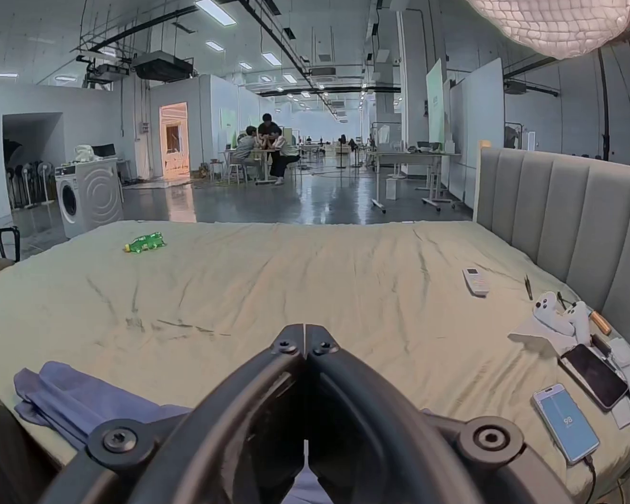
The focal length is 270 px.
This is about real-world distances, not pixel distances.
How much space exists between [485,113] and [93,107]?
8.816 meters

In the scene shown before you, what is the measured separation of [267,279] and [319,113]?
24.012 ft

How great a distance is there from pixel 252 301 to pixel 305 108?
294.18 inches

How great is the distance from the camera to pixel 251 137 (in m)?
5.370

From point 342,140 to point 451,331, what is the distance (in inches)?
282.20

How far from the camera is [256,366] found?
0.083 m

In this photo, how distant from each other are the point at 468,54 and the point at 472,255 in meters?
7.580

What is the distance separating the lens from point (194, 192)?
5.062m

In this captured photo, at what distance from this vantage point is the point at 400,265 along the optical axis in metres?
0.792

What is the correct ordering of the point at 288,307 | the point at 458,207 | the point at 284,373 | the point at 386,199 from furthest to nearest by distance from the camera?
the point at 386,199 → the point at 458,207 → the point at 288,307 → the point at 284,373

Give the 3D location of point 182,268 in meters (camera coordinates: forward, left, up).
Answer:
(0.788, 0.415, -0.062)

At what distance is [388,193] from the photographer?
150.21 inches

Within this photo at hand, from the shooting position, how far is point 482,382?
14.51 inches

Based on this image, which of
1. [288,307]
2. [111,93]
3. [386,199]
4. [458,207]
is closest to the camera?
[288,307]

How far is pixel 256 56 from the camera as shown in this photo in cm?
642.6

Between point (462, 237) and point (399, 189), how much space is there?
384.8cm

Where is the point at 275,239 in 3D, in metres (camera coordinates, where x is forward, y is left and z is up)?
(1.035, 0.153, 0.048)

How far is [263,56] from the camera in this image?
6315 mm

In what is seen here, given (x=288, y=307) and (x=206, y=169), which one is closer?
(x=288, y=307)

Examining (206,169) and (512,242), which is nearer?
(512,242)

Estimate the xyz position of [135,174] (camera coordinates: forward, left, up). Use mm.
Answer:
(6400, 5151, 2056)

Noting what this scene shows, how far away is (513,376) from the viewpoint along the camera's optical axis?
36.1 cm
